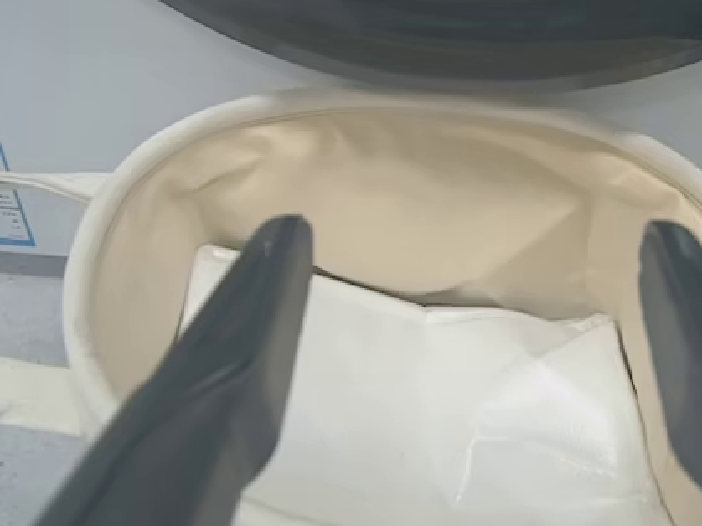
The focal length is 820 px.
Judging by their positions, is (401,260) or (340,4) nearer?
(340,4)

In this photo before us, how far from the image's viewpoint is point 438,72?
1.236 feet

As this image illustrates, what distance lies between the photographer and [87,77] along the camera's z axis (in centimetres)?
45.6

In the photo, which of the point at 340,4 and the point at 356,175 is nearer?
the point at 340,4

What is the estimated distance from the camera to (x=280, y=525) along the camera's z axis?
0.266 metres

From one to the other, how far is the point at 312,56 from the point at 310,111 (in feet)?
0.160

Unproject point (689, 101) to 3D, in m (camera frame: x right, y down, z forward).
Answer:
(0.185, -0.087, 0.426)

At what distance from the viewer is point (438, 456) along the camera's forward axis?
449 millimetres

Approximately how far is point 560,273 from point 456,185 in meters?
0.090

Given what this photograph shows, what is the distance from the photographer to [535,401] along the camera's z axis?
455mm

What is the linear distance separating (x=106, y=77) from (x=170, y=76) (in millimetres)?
34

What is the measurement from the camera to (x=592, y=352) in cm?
46.4

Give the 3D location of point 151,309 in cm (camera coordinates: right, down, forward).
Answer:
(-9.0, 2.0, 40.6)

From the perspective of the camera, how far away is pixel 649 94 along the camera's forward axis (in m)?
0.425

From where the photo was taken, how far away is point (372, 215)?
0.467m

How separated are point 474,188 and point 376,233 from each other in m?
0.062

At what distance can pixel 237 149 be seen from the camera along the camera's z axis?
423 mm

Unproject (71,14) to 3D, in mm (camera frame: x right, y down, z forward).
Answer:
(-138, -124, 425)

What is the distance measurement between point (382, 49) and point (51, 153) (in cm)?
23.0

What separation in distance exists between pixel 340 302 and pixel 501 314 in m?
0.098
